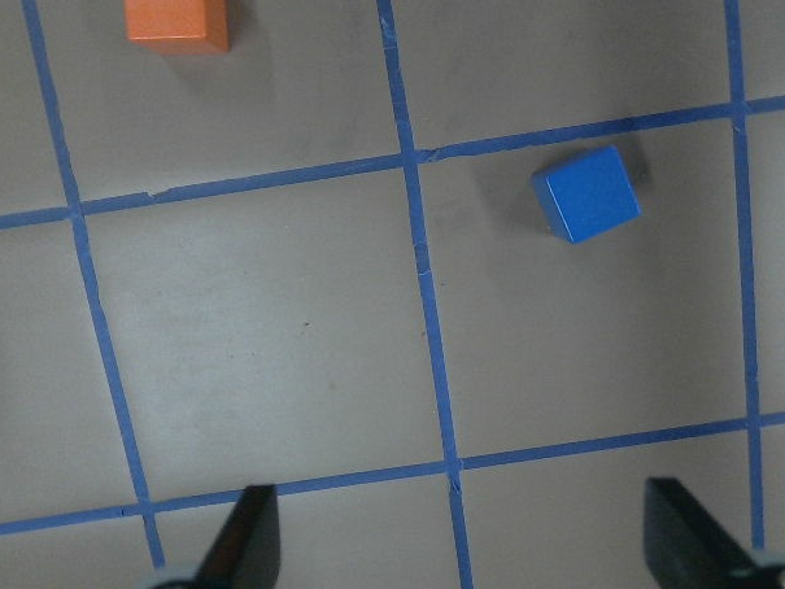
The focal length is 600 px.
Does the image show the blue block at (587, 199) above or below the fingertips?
In the image, the blue block at (587, 199) is above the fingertips.
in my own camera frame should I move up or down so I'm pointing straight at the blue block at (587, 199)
Move up in the image.
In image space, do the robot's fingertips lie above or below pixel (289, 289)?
In the picture, the robot's fingertips are below pixel (289, 289).
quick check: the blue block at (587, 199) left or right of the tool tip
Should be right.
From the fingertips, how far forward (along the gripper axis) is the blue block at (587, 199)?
It's 24.1 cm.
